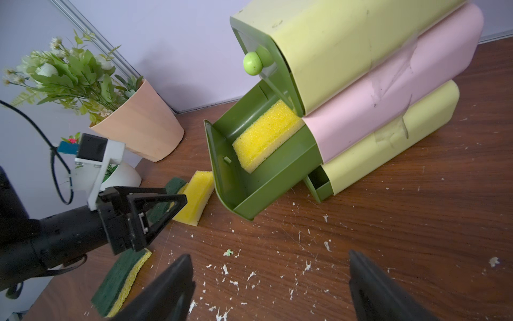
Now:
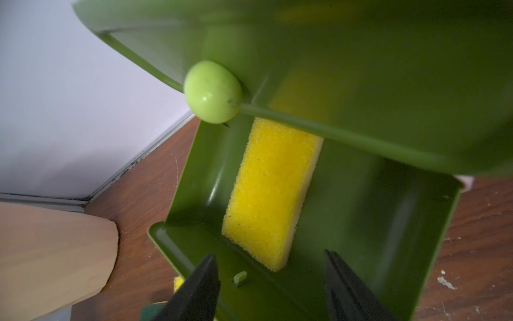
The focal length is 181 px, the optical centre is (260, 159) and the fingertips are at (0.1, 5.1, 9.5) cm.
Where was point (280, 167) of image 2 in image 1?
[274, 124]
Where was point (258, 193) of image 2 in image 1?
[258, 132]
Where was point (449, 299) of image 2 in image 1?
[322, 254]
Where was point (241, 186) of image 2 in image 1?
[254, 126]
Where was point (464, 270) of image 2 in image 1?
[341, 245]
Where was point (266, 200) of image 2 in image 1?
[259, 137]
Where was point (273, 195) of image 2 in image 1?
[263, 135]
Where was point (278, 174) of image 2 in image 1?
[271, 127]
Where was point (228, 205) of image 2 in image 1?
[242, 133]
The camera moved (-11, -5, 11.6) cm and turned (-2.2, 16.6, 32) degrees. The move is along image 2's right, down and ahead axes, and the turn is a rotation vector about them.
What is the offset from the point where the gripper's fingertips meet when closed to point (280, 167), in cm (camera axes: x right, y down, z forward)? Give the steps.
Same point in image 1: (274, 124)
Lens distortion: small
With the camera's turn undone = (274, 124) rotated by (2.2, -16.6, -32) degrees = (200, 128)
Disparity in x = 200 - 280 = -80 px
Pixels from centre = 200 - 260 = -60 px
Depth = (focal length * move right - pixels from centre * move ahead) / disparity = (181 * (-11) - (-60) * 11.6) / (-80) = (-1991 - (-696)) / (-80) = -1295 / (-80) = 16.2 cm
Right of the camera = (x - centre x) * depth / focal length = (280 - 260) * 16.2 / 181 = 1.8 cm
Down from the camera = (y - centre y) * depth / focal length = (167 - 159) * 16.2 / 181 = 0.7 cm
Offset = (right, down, depth) - fingertips = (1.8, 0.7, 16.2) - (0.1, 5.1, 9.5) = (1.7, -4.4, 6.7) cm
Between the fingers? no
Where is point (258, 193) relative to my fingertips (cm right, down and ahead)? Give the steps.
Same point in image 1: (258, 132)
Lens distortion: small
With the camera's turn undone = (258, 132) rotated by (2.2, -16.6, -32) degrees = (189, 144)
Disparity in x = 189 - 258 = -69 px
Pixels from centre = 189 - 260 = -71 px
Depth = (focal length * move right - pixels from centre * move ahead) / disparity = (181 * (-11) - (-71) * 11.6) / (-69) = (-1991 - (-823.6)) / (-69) = -1167.4 / (-69) = 16.9 cm
Right of the camera ≈ -0.2 cm
Down from the camera ≈ 3.0 cm
Offset = (right, down, depth) - fingertips = (-0.2, 3.0, 16.9) - (0.1, 5.1, 9.5) = (-0.3, -2.1, 7.4) cm
Between the fingers? no
